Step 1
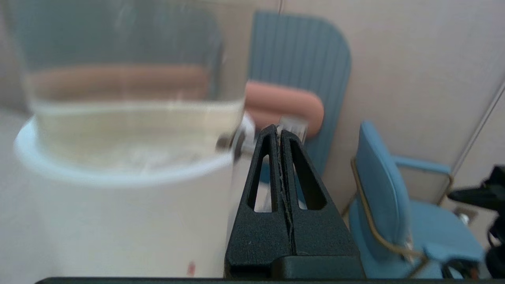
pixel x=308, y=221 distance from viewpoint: 8 centimeters.
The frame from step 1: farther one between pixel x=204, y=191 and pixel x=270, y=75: Pixel x=270, y=75.
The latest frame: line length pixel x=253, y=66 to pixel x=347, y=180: 76 centimeters.
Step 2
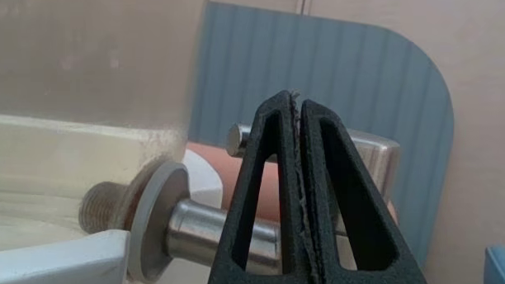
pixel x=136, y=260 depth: 17 centimeters.
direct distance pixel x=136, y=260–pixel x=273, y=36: 103 centimeters.
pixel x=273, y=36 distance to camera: 116 centimeters.
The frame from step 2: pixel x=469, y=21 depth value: 108 centimeters.
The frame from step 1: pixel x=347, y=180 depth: 136 centimeters.
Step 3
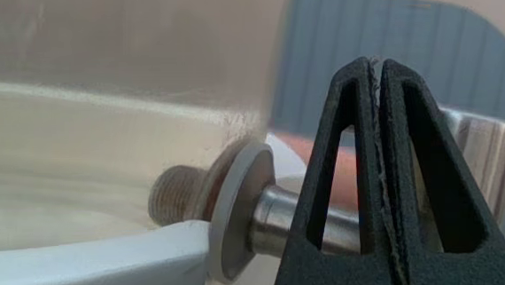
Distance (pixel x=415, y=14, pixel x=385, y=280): 107 centimeters.
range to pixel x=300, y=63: 118 centimeters.
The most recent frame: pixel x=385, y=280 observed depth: 9 centimeters.
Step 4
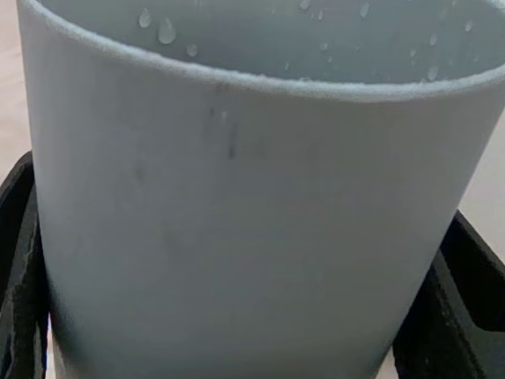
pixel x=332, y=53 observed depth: 13 centimeters.
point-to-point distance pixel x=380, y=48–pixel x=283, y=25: 2 centimeters.
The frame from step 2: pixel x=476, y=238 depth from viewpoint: 112 centimeters.
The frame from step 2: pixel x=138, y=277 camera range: 17 centimeters.
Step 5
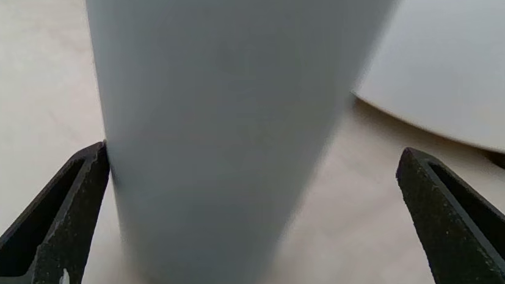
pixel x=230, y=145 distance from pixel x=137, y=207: 4 centimeters.
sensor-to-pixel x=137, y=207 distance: 12 centimeters.
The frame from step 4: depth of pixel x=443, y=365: 9 centimeters.
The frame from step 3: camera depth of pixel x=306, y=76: 117 centimeters.
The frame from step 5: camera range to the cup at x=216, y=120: 10 centimeters.
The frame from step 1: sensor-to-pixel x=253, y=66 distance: 121 centimeters.
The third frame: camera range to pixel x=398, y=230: 9 centimeters.
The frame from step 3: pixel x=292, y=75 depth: 118 centimeters.
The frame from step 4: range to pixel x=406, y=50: 12 centimeters.
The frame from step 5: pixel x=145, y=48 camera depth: 9 centimeters.
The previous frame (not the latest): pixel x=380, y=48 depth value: 12 centimeters.
